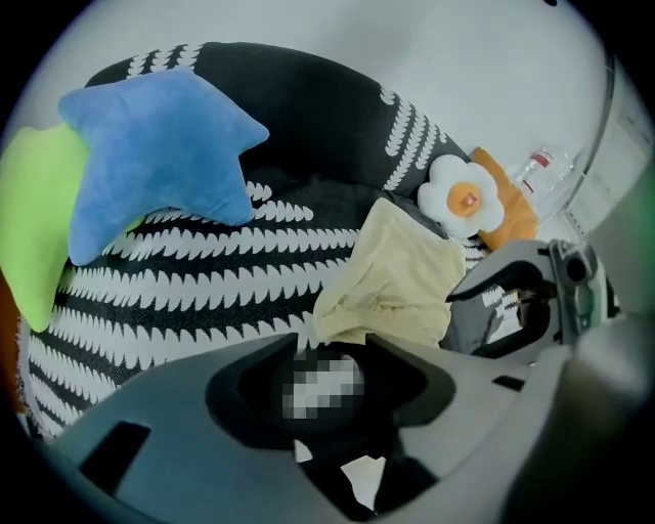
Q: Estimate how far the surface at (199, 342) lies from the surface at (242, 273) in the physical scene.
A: 8.9 cm
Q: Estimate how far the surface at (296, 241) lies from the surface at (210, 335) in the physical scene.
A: 16.5 cm
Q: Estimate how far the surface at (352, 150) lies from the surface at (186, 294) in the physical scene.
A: 44.6 cm
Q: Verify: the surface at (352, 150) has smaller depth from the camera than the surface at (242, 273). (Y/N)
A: N
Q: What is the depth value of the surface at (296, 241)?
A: 23.1 cm
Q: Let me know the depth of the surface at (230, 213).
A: 19.1 cm
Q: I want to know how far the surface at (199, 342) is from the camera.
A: 11.8 cm
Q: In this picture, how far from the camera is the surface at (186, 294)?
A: 13.4 cm
